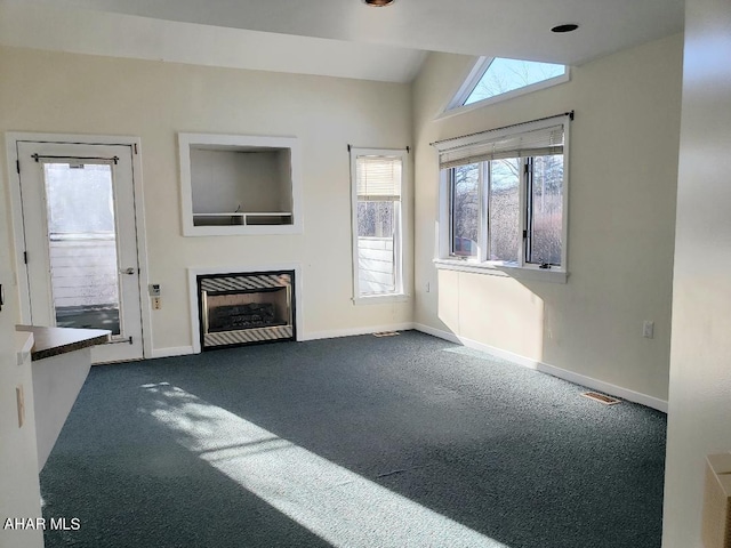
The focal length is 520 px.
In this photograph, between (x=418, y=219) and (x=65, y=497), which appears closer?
(x=65, y=497)

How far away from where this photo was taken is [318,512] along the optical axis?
2400 millimetres

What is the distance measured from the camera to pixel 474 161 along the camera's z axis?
205 inches

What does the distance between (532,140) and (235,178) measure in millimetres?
3320

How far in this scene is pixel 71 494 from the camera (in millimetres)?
2586

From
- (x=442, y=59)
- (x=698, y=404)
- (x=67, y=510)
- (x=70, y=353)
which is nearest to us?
(x=698, y=404)

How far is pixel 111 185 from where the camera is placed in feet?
16.6

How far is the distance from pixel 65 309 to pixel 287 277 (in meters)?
2.19

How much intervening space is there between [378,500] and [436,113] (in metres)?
4.43

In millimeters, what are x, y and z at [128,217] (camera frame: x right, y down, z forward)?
(-2317, -553, 5109)

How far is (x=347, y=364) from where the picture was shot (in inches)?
194

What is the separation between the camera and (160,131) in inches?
205

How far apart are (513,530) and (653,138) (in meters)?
2.75

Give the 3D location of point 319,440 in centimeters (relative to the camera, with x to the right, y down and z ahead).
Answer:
(-28, 102, 320)

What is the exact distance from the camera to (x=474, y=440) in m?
3.18

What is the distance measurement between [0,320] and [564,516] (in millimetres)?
2281

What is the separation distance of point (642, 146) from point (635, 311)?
3.80ft

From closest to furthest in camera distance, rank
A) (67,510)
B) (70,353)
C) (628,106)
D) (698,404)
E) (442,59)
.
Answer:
(698,404), (70,353), (67,510), (628,106), (442,59)

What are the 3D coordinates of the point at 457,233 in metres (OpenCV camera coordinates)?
(1.02, -0.45, 5.77)

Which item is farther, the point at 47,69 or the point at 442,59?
the point at 442,59

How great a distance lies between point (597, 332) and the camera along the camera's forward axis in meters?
4.05

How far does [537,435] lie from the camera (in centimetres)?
322
